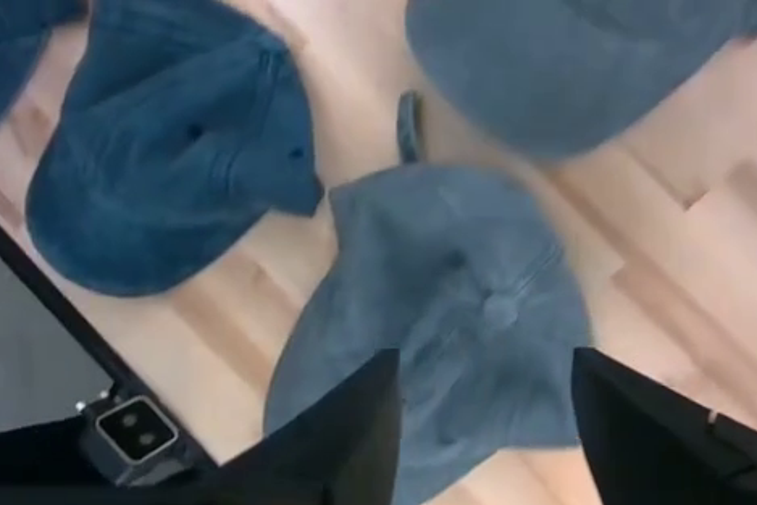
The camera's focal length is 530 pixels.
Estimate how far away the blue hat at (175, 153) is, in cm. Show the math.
True size ~ 16.3 cm
Opposite edges: (61, 113), (317, 203)
Size in pixels = sqrt((317 - 61)**2 + (203 - 113)**2) = 271 px
Depth = focal length * true size / size in pixels = 530 * 16.3 / 271 = 31.9 cm
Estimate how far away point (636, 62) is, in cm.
30.1
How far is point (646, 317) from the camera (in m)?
0.36
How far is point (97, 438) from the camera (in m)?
0.36
